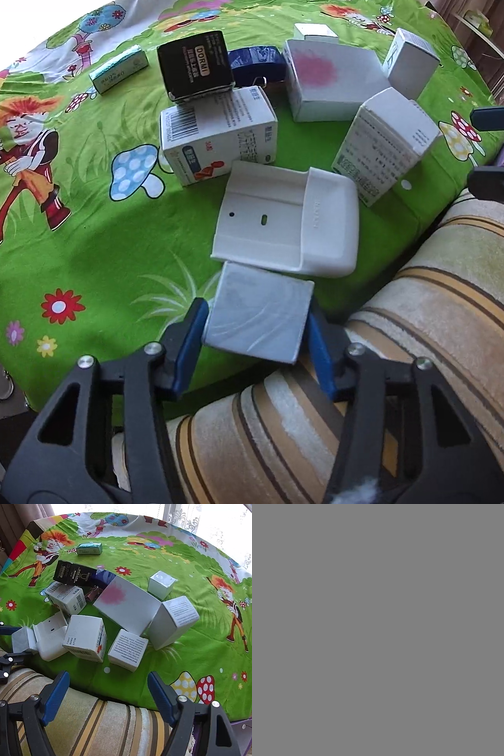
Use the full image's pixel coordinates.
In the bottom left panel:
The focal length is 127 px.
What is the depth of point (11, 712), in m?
0.054
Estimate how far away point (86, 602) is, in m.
0.237
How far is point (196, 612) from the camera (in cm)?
12.3
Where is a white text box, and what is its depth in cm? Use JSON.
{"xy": [127, 649], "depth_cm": 15.8}
